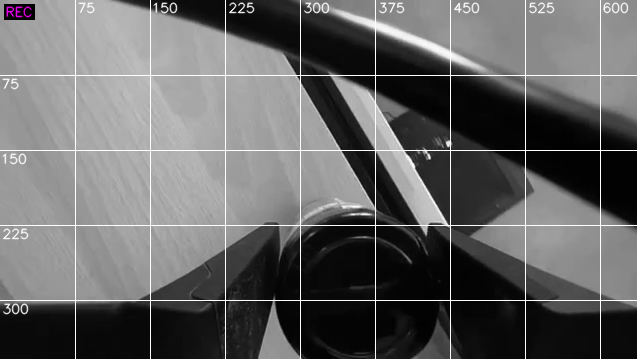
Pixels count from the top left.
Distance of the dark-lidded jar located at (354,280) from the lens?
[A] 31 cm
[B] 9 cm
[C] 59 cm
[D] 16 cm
B
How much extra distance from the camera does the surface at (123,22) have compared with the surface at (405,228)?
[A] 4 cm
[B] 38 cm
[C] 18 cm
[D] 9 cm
D
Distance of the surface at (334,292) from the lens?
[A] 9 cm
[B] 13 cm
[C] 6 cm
A
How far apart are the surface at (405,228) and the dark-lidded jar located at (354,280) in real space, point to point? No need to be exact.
2 cm
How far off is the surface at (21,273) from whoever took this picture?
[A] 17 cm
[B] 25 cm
A
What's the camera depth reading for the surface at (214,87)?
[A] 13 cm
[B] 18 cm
B
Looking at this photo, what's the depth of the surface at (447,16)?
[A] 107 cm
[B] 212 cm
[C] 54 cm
A
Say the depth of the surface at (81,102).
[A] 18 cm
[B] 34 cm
A
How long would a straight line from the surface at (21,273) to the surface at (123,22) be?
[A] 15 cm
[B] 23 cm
A
